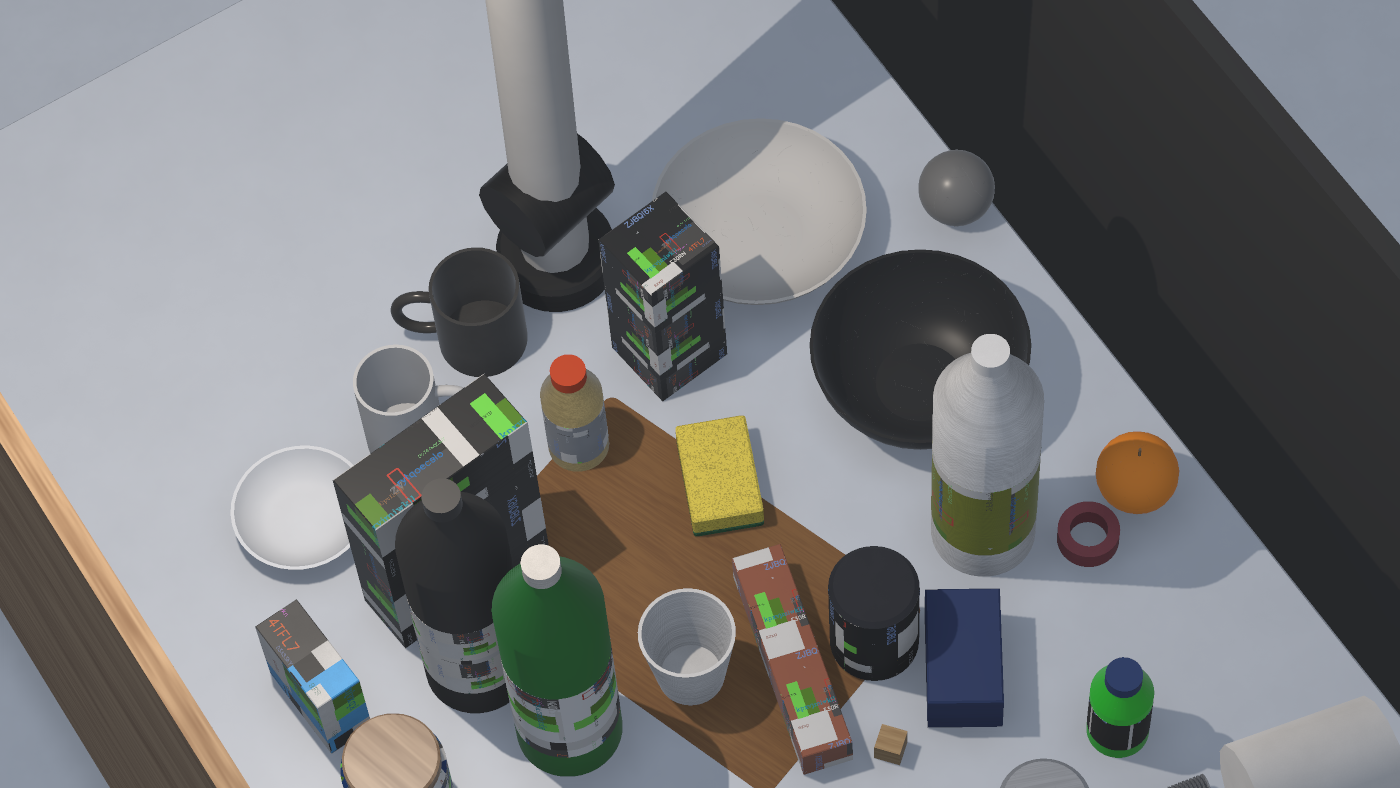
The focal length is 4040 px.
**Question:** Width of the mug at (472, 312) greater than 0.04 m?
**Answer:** Yes

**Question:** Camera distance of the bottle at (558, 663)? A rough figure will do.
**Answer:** 3.1 m

